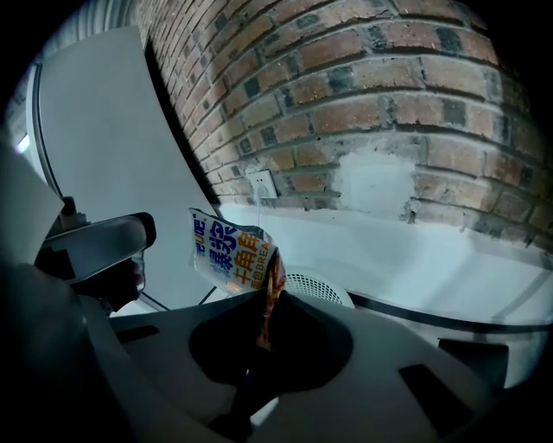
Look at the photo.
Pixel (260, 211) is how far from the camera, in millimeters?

About 459 mm.

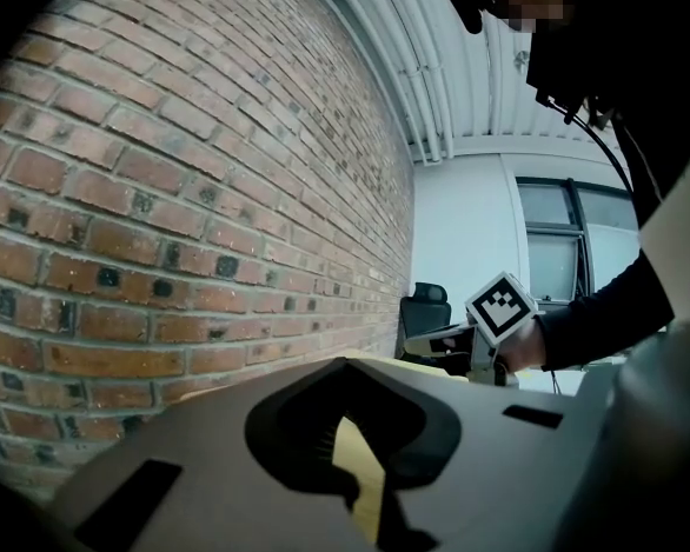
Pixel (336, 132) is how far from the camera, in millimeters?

About 554 mm.

